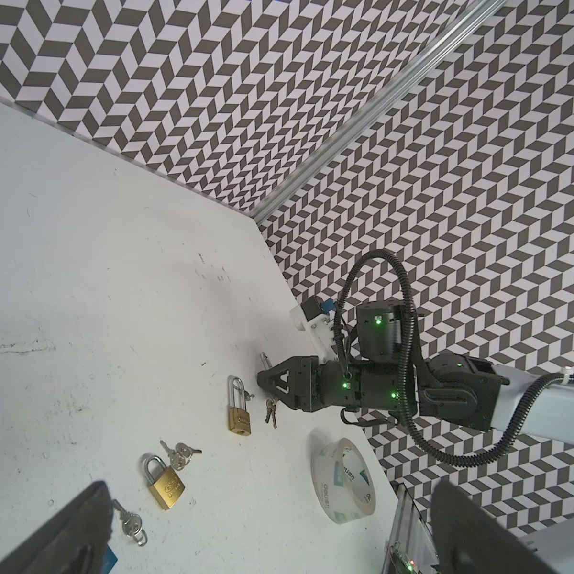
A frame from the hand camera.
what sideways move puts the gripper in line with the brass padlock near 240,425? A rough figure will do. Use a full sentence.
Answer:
Measured left/right from the fingertips, the brass padlock near 240,425 sits 27 millimeters to the left.
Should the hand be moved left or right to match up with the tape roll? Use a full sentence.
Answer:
To grasp the tape roll, the jaws have to slide right.
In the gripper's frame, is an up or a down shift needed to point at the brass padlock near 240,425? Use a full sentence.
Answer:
In the gripper's frame, the vertical direction toward the brass padlock near 240,425 is down.
